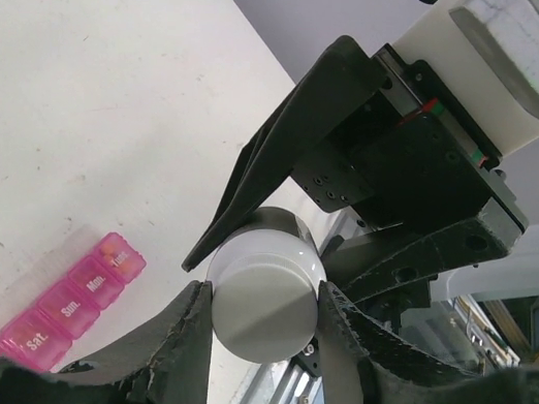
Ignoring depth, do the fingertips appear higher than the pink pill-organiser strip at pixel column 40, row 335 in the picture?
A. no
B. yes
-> B.
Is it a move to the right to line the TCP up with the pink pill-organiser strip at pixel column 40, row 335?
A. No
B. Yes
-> A.
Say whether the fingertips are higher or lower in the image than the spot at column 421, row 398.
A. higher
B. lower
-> A.
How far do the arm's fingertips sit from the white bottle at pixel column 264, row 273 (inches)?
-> 0.5 in.
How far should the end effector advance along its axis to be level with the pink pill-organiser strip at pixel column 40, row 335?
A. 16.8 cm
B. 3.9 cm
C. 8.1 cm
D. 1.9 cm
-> B.
